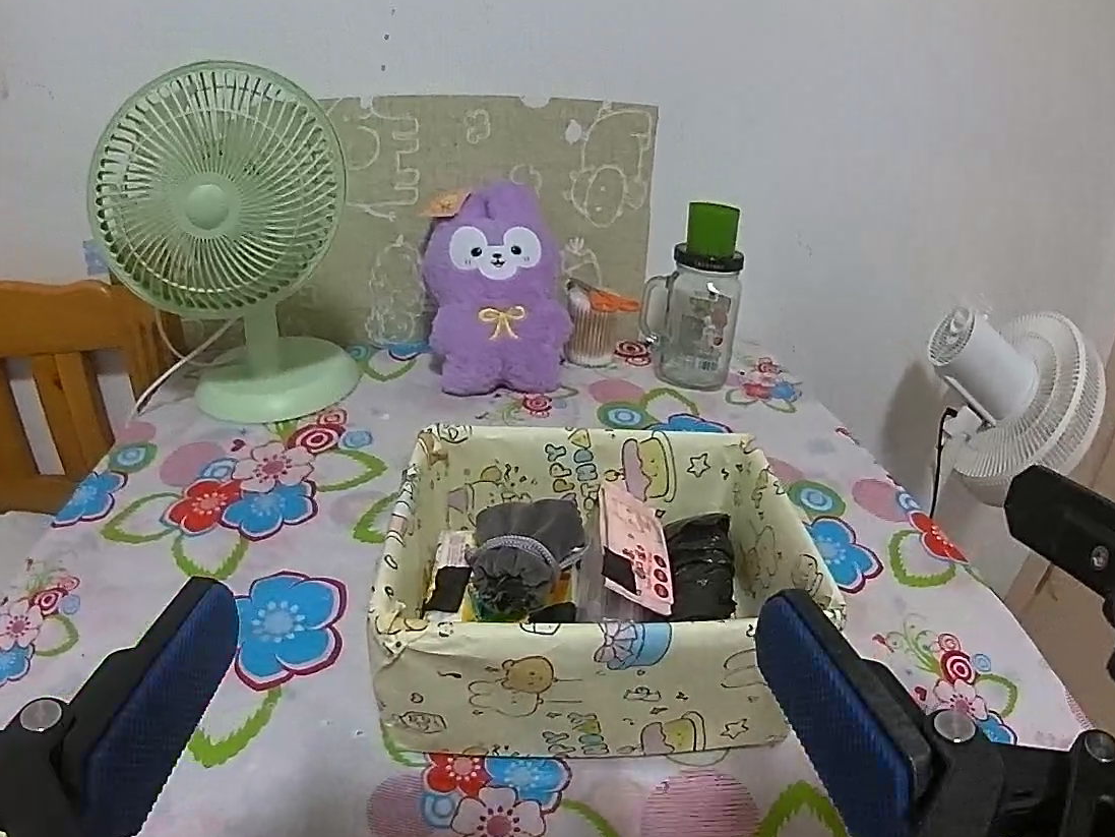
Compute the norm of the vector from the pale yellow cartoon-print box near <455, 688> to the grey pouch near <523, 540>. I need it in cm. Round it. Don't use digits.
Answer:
eight centimetres
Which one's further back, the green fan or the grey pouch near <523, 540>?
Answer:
the green fan
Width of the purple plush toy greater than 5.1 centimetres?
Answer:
yes
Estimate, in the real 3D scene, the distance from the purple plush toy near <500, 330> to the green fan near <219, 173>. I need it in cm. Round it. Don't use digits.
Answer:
thirty centimetres
